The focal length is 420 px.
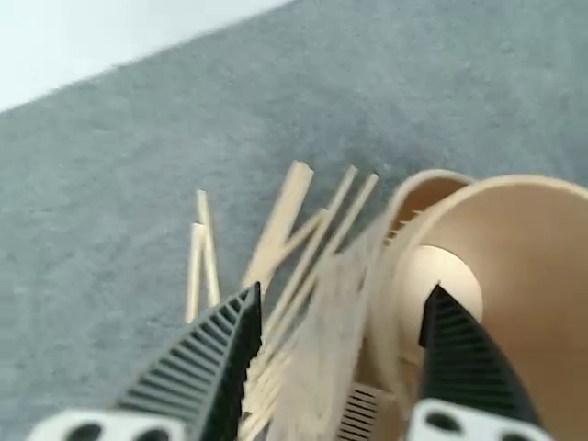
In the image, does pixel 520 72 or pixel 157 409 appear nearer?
pixel 157 409

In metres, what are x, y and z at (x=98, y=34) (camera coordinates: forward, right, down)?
(0.275, -0.122, -0.119)

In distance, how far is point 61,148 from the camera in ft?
0.844

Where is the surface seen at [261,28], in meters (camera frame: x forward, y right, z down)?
(0.270, -0.015, -0.121)

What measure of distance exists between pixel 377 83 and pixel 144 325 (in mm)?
207

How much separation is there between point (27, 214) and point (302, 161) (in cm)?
17.1

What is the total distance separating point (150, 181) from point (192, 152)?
0.103 feet

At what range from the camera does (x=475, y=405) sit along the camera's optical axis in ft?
0.255

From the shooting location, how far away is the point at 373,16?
0.276 m

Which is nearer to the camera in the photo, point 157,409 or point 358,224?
point 157,409

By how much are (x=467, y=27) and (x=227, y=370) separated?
0.921 ft

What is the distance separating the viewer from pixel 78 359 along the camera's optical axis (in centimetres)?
24.6

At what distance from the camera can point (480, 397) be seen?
8.0cm

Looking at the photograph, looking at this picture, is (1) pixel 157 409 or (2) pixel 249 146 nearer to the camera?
(1) pixel 157 409

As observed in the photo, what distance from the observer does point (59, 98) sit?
0.260 m

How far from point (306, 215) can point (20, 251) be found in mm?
174

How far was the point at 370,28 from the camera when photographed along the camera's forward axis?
0.274 meters

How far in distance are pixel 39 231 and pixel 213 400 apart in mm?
220

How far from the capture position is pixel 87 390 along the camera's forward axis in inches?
9.54

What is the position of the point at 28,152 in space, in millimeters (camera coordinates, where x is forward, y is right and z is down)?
(258, -158, -39)

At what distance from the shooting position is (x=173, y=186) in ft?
0.840
